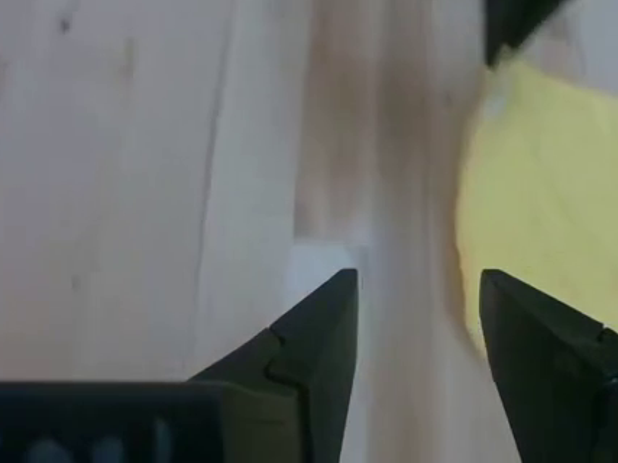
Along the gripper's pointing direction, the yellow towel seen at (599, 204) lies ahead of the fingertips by 21 centimeters.
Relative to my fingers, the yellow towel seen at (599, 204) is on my right.
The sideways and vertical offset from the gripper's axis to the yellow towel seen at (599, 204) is 15 centimeters right and 6 centimeters down.
